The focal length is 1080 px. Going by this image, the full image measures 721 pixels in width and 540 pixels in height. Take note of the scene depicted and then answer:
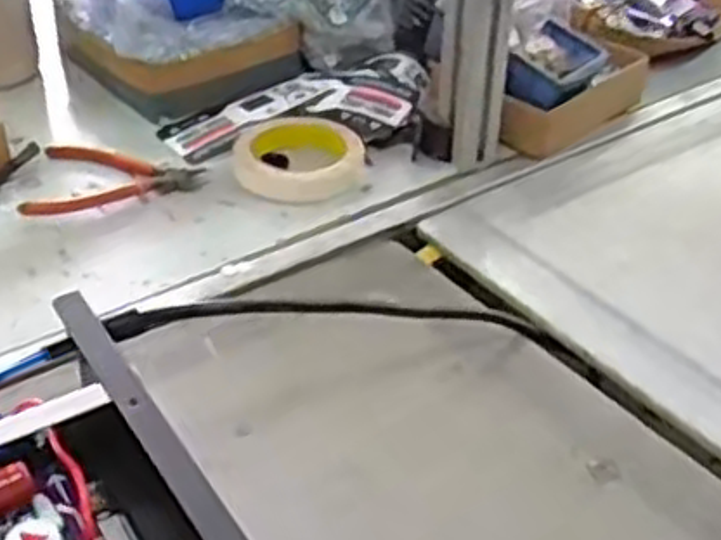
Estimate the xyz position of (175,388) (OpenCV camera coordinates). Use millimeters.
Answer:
(-120, 77, 700)

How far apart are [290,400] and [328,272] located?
0.382 ft

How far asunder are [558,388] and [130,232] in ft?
1.109

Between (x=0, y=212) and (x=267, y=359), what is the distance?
26.7 cm

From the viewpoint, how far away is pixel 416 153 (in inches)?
36.52

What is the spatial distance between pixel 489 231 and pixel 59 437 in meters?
0.479

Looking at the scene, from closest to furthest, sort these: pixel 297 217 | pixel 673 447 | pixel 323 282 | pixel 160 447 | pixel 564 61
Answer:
1. pixel 160 447
2. pixel 673 447
3. pixel 323 282
4. pixel 297 217
5. pixel 564 61

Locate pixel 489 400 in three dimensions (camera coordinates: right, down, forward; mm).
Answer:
(84, 85, 709)

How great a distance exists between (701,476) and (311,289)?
284 mm

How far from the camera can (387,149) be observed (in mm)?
933

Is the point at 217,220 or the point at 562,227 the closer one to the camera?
the point at 217,220

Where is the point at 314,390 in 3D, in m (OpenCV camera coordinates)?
(-0.030, 0.079, 0.709)

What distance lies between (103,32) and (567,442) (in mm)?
575

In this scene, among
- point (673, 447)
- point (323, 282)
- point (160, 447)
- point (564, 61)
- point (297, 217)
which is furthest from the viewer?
point (564, 61)

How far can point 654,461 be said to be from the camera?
0.662 meters

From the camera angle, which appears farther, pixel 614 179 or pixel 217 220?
pixel 614 179

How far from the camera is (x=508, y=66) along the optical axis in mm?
912

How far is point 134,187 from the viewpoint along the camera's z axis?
0.874m

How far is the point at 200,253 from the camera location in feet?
2.604

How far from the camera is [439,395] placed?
70.8 centimetres

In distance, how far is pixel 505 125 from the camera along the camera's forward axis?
936mm

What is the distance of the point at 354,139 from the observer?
0.911 meters

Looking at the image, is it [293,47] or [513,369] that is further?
[293,47]
